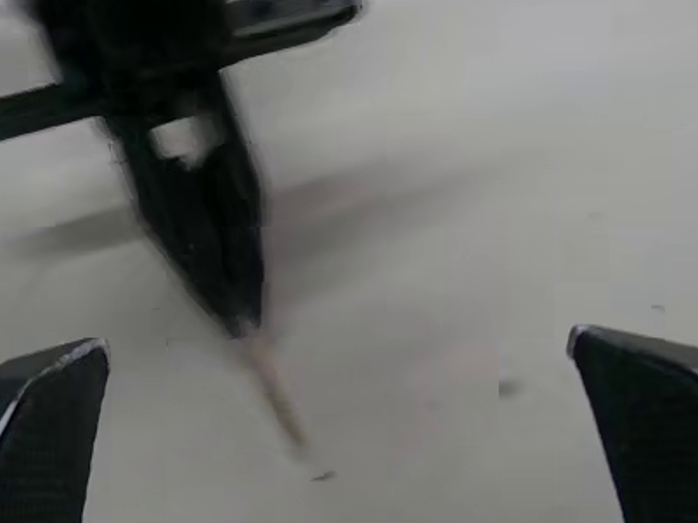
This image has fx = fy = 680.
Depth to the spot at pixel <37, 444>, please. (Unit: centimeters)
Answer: 6.9
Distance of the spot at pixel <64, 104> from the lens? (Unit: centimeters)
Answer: 19.5
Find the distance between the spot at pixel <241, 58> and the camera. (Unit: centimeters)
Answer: 19.7
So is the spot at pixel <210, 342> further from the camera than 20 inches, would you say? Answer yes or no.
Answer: no
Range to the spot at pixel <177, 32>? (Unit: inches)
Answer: 7.0
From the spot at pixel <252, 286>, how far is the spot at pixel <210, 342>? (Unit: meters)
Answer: 0.022
